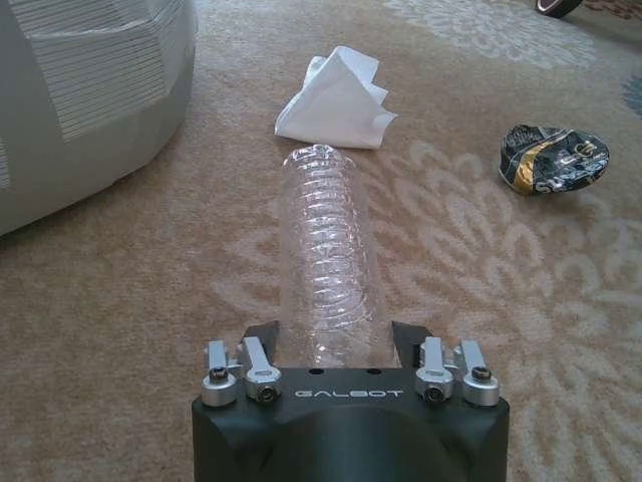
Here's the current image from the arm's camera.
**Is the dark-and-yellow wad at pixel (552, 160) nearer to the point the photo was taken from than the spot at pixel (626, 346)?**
no

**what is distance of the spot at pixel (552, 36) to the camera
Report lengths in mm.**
I'd estimate 773 mm.

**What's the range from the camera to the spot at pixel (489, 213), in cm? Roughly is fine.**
The camera is 37 cm from the spot at pixel (489, 213).

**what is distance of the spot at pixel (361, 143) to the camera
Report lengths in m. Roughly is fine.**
About 0.40 m.

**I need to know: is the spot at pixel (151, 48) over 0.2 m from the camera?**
yes

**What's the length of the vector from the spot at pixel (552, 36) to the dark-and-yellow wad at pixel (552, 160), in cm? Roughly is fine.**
Roughly 55 cm.

